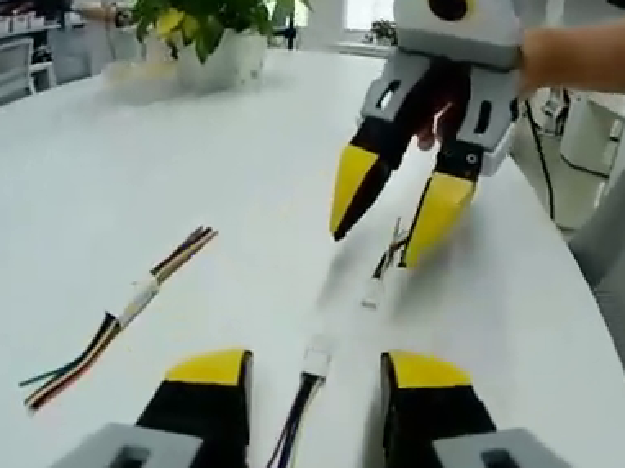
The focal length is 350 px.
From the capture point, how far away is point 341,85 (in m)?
0.724

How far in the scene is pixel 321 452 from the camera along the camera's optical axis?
111 millimetres

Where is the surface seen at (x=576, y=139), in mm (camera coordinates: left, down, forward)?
(-2584, -834, 2555)

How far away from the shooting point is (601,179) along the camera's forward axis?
250.7 centimetres

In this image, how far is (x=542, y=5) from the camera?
3626mm

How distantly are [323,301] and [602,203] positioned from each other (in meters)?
0.243

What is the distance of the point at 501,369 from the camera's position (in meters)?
0.140

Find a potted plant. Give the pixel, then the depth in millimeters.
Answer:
(211, 7), 511 millimeters

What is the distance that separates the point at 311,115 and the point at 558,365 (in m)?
0.452

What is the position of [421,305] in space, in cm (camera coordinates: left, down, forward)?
(-5.9, 4.0, 18.0)

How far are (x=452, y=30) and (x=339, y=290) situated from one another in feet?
0.521

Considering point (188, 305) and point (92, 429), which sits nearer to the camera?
point (92, 429)

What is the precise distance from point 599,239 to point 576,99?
11.694 feet

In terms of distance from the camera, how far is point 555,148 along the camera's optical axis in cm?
316.2

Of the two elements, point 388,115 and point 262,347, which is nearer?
point 262,347

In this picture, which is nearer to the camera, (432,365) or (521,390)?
(432,365)

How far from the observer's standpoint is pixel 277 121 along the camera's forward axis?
45.0 cm

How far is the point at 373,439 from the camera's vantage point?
0.379 feet
